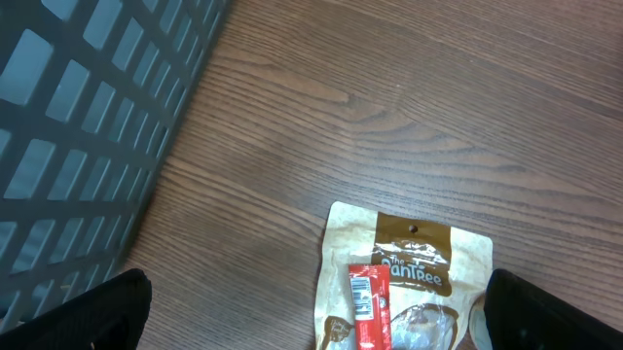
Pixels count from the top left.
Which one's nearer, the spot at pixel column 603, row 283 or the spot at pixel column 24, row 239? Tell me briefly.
Pretty sure it's the spot at pixel column 24, row 239.
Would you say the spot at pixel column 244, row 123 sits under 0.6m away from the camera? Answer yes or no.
yes
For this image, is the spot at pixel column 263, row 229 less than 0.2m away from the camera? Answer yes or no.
no
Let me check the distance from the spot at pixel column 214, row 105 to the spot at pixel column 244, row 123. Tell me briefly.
About 0.035m.
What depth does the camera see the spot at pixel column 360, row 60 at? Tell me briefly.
About 0.316m from the camera.
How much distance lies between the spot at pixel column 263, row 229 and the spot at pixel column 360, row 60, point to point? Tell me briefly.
Somewhere around 0.192m.
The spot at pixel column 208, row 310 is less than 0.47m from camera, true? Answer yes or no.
yes
